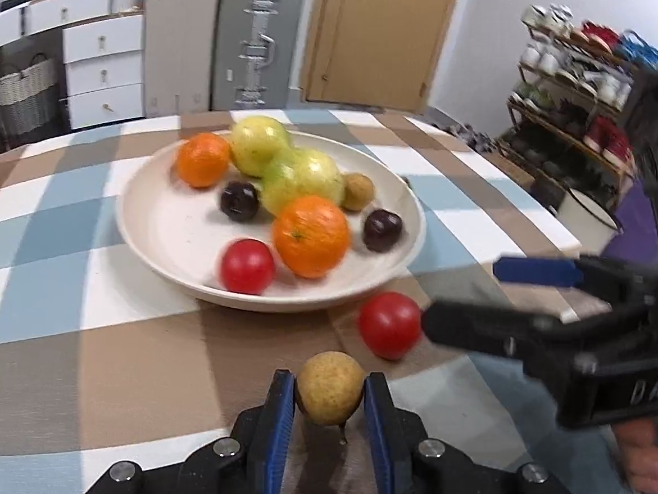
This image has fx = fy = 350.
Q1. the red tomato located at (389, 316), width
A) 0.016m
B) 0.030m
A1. B) 0.030m

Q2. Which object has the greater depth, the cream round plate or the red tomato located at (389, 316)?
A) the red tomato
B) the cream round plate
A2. B) the cream round plate

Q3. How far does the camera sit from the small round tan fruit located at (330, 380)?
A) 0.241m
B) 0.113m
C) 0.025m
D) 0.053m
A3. B) 0.113m

